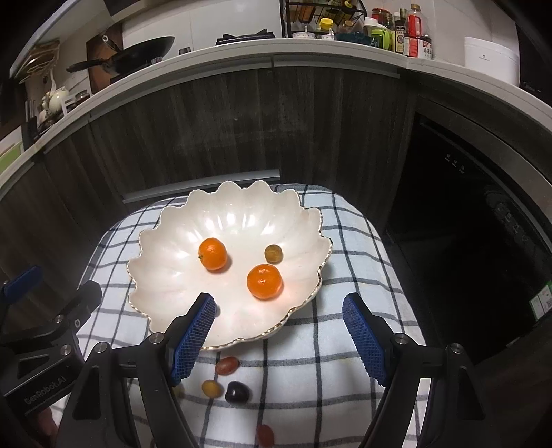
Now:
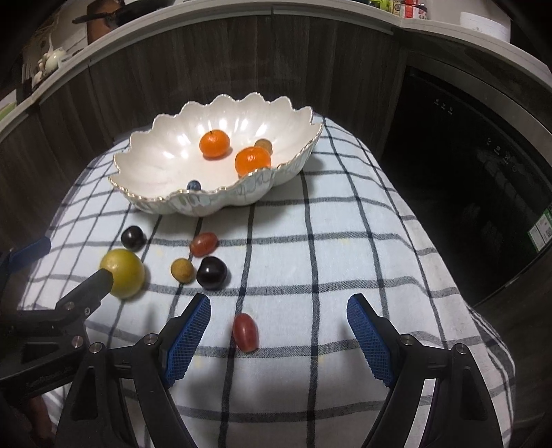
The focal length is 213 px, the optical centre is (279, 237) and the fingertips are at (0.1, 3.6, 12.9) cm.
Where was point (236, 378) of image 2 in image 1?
out of view
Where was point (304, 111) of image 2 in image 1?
[313, 212]
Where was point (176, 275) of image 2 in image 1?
[206, 393]
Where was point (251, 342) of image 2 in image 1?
[270, 443]
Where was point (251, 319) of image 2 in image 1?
[270, 429]
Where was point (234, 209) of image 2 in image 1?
[249, 342]
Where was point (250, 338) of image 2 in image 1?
[270, 441]
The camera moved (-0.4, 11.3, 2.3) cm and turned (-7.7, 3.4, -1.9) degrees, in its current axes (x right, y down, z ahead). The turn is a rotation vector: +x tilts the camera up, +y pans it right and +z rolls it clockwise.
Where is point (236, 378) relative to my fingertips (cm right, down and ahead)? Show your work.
In image 1: out of view, so can't triangulate
Depth ~ 13.2 cm
Right of the camera ~ -3.2 cm
Down from the camera ~ 10.6 cm
Offset = (right, down, depth) - fingertips = (-3.2, 10.6, 13.2) - (0.1, 3.6, 12.9) = (-3.3, 7.0, 0.3) cm
Would closing now pinch that exact spot? no
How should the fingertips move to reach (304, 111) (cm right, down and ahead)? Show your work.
In image 1: (313, 212)
Lens distortion: too large to triangulate
Depth ~ 27.2 cm
Right of the camera ~ 3.7 cm
Down from the camera ~ -18.4 cm
Offset = (right, down, depth) - fingertips = (3.7, -18.4, 27.2) - (0.1, 3.6, 12.9) = (3.6, -22.0, 14.3) cm
Would closing now pinch that exact spot? no
